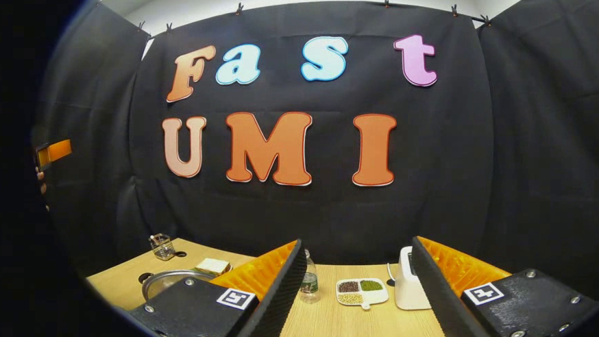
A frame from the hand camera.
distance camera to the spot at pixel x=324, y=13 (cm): 72.4
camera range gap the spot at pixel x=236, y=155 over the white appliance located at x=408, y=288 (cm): 41.7
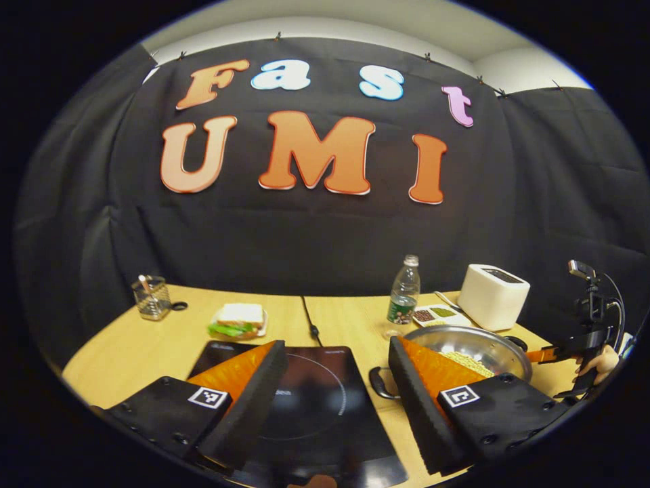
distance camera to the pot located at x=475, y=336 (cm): 34.2
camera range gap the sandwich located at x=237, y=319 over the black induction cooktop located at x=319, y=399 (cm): 19.7
